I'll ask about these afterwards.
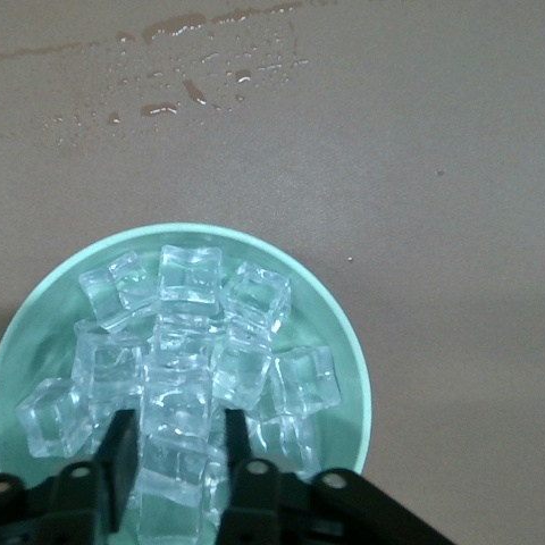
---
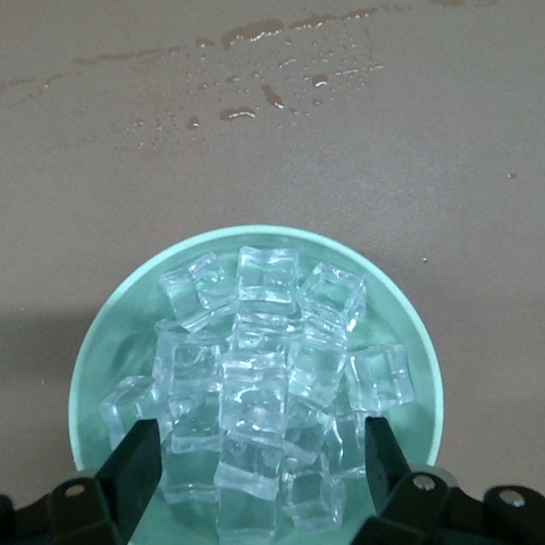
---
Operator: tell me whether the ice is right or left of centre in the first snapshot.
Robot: left
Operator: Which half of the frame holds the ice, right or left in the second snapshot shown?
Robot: right
